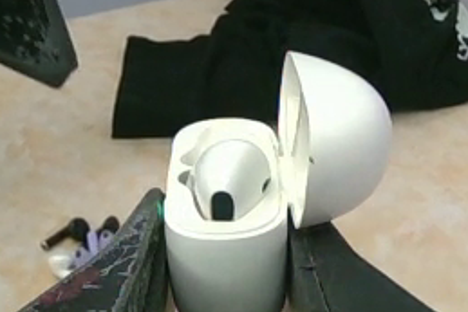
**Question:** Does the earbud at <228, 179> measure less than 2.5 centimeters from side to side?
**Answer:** yes

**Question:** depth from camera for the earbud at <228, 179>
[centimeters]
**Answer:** Its depth is about 11.8 centimeters.

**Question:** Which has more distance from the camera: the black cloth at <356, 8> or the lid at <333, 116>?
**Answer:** The black cloth sits farther back.

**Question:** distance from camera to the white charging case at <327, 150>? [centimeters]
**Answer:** About 11.2 centimeters from the camera.

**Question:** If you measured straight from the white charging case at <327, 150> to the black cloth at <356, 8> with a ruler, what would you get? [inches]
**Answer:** I'd say 21.7 inches.

